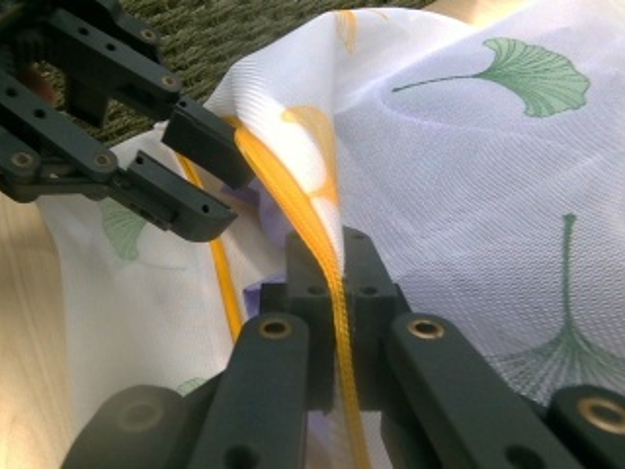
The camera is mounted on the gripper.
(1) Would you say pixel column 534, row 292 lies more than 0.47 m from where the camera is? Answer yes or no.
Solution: no
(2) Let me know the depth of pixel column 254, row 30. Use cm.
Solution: Close to 28.3 cm.
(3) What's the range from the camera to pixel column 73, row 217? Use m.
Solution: Pixel column 73, row 217 sits about 0.254 m away.
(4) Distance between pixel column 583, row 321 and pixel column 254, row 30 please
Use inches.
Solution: That's roughly 10.0 in.
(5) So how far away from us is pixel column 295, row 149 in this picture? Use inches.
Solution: Roughly 4.8 in from the viewpoint.
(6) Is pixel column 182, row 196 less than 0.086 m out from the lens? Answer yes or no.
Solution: no
